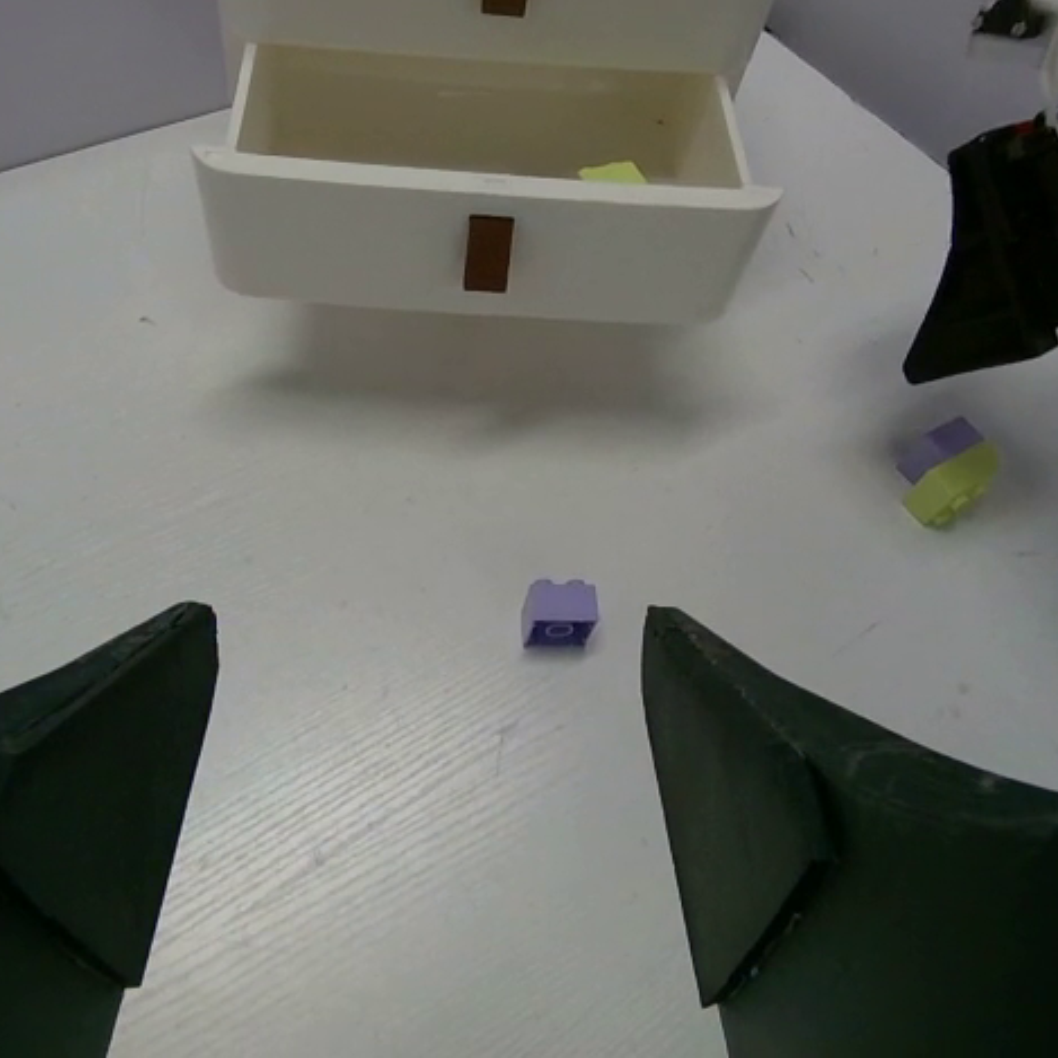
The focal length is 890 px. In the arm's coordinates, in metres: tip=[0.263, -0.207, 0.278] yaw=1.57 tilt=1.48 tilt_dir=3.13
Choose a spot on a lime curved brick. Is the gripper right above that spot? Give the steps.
Lime curved brick: pixel (953, 483)
Where the gripper would land: (379, 919)
Offset right in the image ≈ 0.297 m
Offset up in the image ≈ 0.216 m
Image right, in the arm's axes = (cos(yaw), sin(yaw)) = (cos(1.57), sin(1.57)) = (0.001, 1.000)
Image up, in the arm's axes = (-sin(yaw), cos(yaw)) = (-1.000, 0.001)
Move = offset right · image right + offset up · image up = 0.297 · (0.001, 1.000) + 0.216 · (-1.000, 0.001) = (-0.216, 0.297) m
New position = tip + move = (0.263, -0.207) + (-0.216, 0.297) = (0.047, 0.090) m
Distance to move = √((-0.216)² + 0.297²) = 0.367 m
Lined up (within 0.02 m)? 0.367 ≥ 0.02, so no
